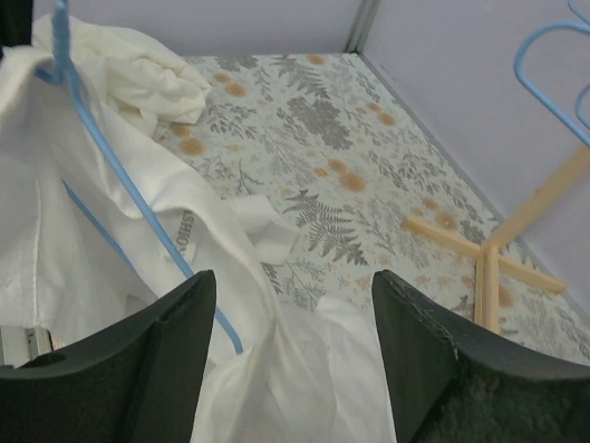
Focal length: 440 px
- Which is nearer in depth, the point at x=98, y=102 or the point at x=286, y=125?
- the point at x=98, y=102
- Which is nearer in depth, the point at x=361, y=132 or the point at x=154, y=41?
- the point at x=154, y=41
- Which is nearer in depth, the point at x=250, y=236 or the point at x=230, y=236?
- the point at x=230, y=236
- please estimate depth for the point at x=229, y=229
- around 204 mm
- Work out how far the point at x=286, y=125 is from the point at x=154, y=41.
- around 256 mm
